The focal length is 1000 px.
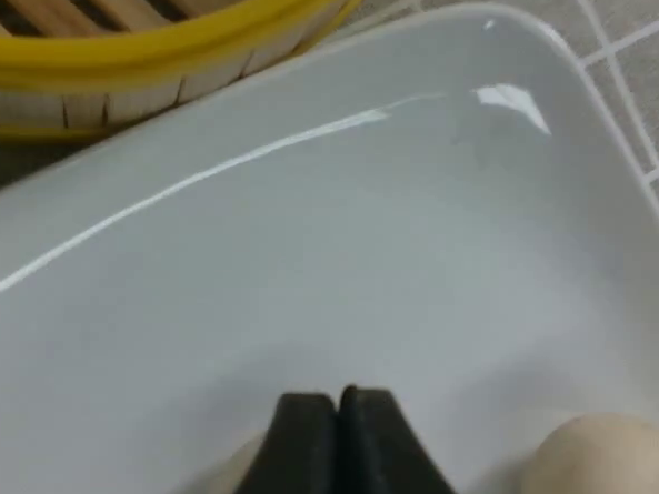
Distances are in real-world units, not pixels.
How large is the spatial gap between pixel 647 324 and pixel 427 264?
2.58 inches

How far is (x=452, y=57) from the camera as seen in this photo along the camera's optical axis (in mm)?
272

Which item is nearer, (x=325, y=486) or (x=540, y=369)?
(x=325, y=486)

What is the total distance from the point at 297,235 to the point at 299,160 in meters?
0.021

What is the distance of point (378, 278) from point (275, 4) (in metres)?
0.092

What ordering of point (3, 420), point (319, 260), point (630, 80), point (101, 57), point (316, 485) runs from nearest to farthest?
point (316, 485), point (101, 57), point (3, 420), point (319, 260), point (630, 80)

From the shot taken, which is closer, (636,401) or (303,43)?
(303,43)

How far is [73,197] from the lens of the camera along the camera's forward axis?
0.247 meters

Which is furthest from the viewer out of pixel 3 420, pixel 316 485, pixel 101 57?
pixel 3 420

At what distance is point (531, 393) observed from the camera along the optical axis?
286 millimetres

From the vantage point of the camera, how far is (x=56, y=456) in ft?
0.831

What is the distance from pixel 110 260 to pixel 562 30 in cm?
15.1

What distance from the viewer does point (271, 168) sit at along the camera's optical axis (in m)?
0.270

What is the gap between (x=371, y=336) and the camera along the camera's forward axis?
276mm

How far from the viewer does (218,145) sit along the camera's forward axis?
0.858 feet

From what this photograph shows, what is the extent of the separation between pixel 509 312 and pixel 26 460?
0.136m

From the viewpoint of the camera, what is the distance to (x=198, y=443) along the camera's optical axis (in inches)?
10.33

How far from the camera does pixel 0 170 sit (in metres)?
0.261

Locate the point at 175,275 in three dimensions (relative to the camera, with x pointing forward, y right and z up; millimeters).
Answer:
(264, -41, -8)

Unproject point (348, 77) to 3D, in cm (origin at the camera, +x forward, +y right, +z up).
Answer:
(26.7, 0.5, 4.6)

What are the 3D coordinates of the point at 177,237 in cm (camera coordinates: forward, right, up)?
(26.4, -4.0, 0.3)

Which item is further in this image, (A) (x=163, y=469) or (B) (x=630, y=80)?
(B) (x=630, y=80)

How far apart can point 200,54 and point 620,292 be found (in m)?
0.145
